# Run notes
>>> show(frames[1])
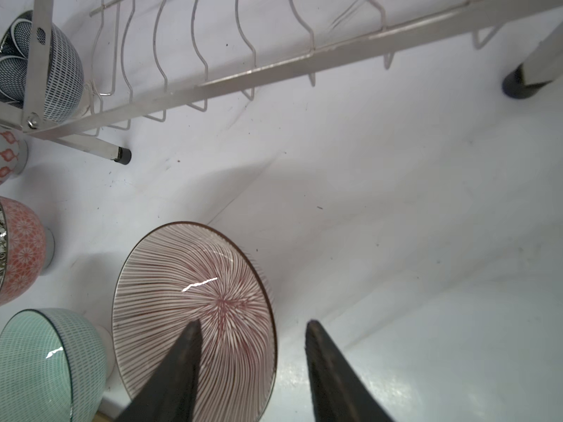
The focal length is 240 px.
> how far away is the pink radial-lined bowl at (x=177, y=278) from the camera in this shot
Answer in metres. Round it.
0.17
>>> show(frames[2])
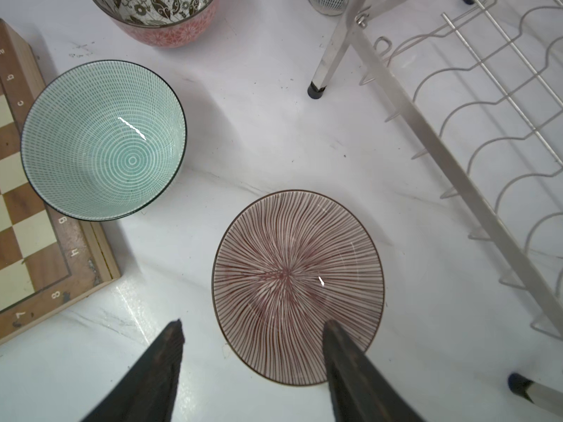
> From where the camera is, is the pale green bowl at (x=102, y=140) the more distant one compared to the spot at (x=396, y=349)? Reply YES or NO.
NO
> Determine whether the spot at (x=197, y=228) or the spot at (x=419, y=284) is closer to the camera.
spot at (x=197, y=228)
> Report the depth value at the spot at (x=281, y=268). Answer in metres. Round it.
0.21
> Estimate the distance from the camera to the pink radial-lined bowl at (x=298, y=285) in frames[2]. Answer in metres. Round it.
0.21
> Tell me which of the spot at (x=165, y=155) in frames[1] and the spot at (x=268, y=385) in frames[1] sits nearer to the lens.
spot at (x=268, y=385) in frames[1]
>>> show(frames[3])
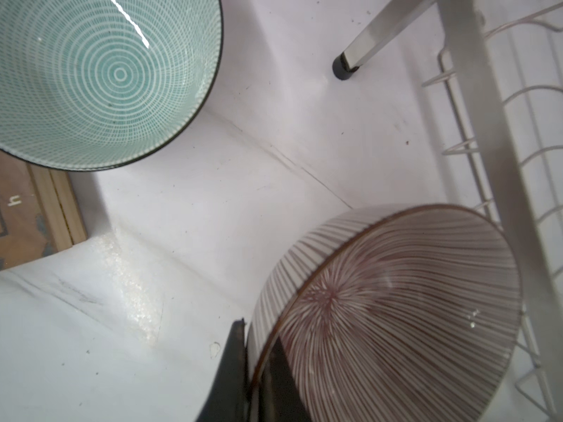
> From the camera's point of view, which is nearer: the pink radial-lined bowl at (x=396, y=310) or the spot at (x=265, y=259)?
pink radial-lined bowl at (x=396, y=310)
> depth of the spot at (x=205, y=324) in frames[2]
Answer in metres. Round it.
0.20
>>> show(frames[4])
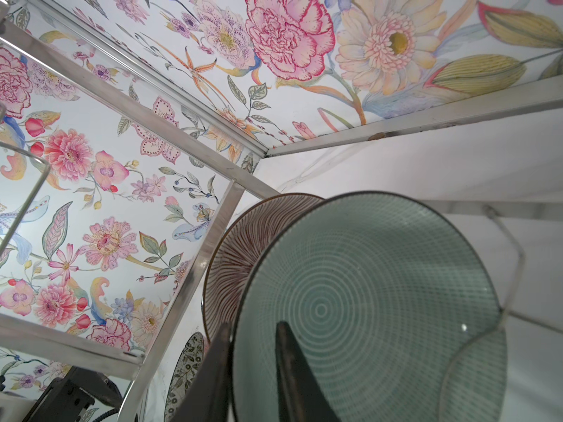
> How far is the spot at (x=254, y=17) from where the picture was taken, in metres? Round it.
0.30
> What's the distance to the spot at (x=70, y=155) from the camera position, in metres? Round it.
0.57
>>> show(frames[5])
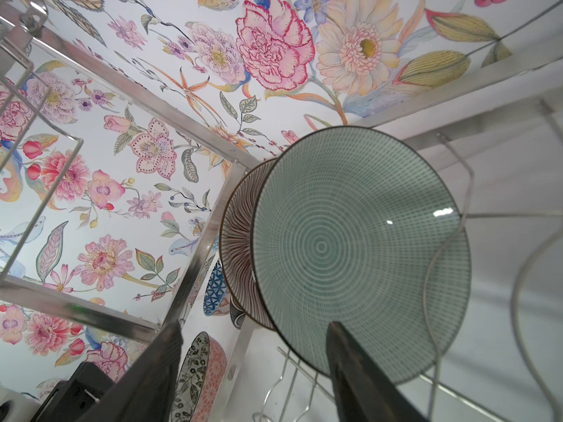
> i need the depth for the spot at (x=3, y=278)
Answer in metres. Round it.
0.13
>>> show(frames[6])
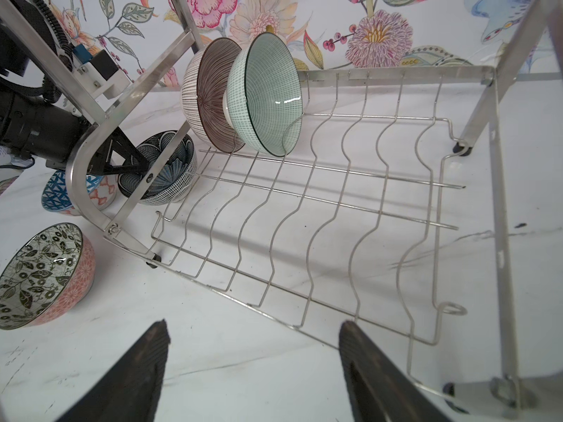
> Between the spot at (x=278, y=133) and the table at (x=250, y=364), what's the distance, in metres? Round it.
0.23
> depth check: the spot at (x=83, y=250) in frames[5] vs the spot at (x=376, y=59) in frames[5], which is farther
spot at (x=83, y=250) in frames[5]
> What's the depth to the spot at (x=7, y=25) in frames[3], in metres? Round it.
0.09
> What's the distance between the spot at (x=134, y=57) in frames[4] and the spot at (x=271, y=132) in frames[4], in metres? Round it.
0.42
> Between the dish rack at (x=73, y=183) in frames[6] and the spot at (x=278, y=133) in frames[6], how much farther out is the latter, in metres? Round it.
0.10
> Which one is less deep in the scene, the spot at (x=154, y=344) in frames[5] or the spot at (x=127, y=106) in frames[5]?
spot at (x=154, y=344) in frames[5]
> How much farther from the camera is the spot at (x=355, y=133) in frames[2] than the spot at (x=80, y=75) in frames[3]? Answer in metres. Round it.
0.13
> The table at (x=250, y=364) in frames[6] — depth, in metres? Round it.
0.22
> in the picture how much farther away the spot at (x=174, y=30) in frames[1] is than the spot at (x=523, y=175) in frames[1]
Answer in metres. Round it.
0.07
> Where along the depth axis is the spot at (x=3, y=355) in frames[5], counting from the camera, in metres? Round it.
0.55
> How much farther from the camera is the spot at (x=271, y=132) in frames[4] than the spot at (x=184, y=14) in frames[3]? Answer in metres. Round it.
0.51
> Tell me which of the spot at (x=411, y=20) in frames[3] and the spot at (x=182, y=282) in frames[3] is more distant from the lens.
spot at (x=182, y=282) in frames[3]
